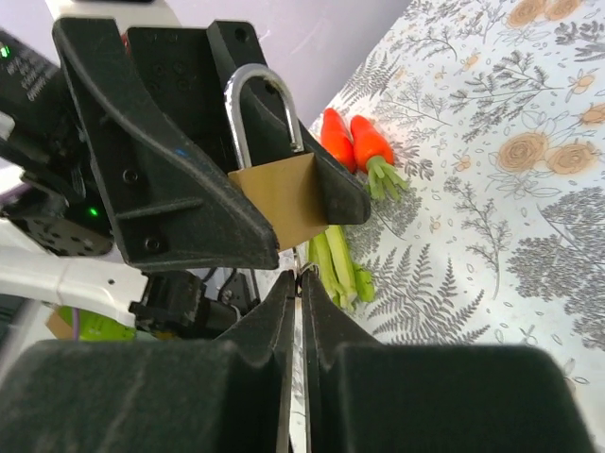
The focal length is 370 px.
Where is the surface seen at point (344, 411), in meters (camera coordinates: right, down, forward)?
(0.004, 0.015, 0.032)

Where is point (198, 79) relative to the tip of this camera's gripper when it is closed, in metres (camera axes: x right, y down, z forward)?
(-0.048, -0.092, 0.028)

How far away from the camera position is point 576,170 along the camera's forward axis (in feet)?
0.89

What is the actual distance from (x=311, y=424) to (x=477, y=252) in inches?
11.00

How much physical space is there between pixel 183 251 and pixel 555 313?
23.6 cm

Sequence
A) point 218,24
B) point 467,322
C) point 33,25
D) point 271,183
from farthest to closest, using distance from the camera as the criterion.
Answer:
1. point 33,25
2. point 467,322
3. point 218,24
4. point 271,183

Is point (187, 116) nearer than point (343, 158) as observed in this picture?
Yes

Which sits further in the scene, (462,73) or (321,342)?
(462,73)

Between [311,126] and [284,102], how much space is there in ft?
1.66

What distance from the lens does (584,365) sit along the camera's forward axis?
0.714 ft

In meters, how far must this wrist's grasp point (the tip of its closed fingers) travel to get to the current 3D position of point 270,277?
0.38

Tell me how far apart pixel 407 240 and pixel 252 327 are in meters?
0.30

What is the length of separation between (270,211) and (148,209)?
0.180ft

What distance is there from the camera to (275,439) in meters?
0.07

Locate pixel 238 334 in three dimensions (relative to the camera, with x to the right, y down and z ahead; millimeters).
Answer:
(-14, 23, 83)

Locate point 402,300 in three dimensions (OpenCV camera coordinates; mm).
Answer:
(90, 64, 338)

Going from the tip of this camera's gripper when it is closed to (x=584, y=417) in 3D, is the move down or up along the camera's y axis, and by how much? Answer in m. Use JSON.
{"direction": "down", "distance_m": 0.086}

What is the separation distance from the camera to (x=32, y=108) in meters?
0.20

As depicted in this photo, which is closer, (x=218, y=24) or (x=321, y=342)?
(x=321, y=342)

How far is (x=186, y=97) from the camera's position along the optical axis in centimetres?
17.4

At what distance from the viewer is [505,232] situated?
29.2cm

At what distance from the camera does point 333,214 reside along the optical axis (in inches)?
5.68

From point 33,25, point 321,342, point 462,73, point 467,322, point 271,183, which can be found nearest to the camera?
point 321,342

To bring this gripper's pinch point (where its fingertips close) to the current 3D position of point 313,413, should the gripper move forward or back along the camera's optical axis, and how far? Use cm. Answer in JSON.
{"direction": "back", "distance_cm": 9.1}

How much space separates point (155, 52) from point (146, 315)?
1.063 feet

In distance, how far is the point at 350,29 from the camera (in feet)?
2.05

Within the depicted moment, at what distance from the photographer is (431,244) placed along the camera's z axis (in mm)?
341
